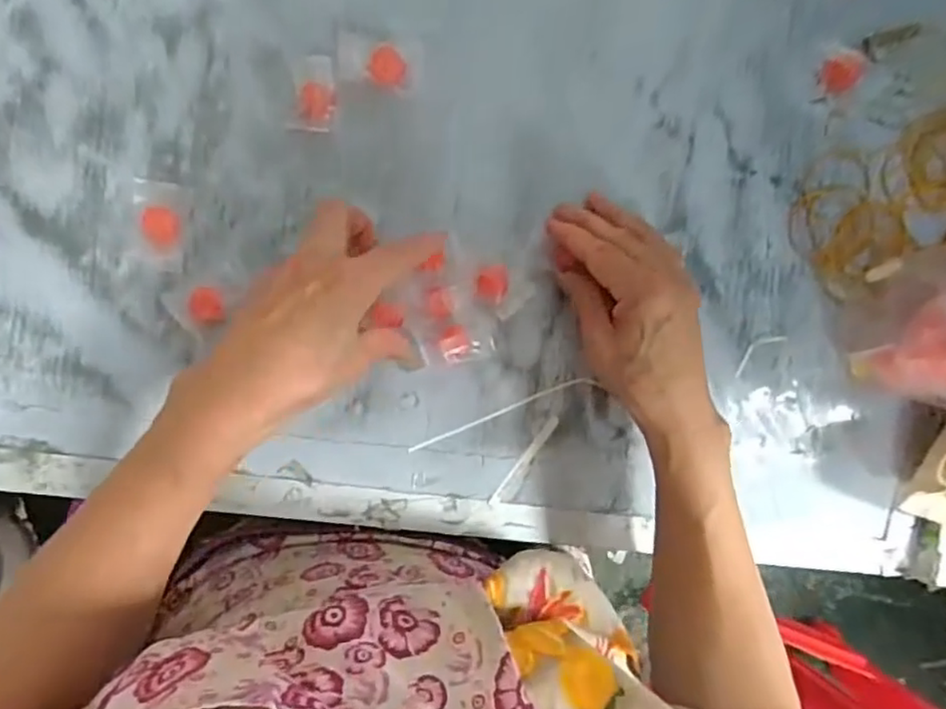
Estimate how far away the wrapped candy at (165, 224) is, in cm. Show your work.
Endpoints: (163, 181), (163, 270)
True size ≈ 5.3 cm
Apparent size = 270 − 181 = 89 px
Focal length ≈ 630 px
Depth = focal length × true size ÷ apparent size = 630 × 5.3 ÷ 89 = 37.5 cm
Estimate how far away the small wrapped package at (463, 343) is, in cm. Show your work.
Endpoints: (422, 343), (495, 343)
True size ≈ 4.5 cm
Apparent size = 495 − 422 = 73 px
Depth = focal length × true size ÷ apparent size = 630 × 4.5 ÷ 73 = 38.8 cm
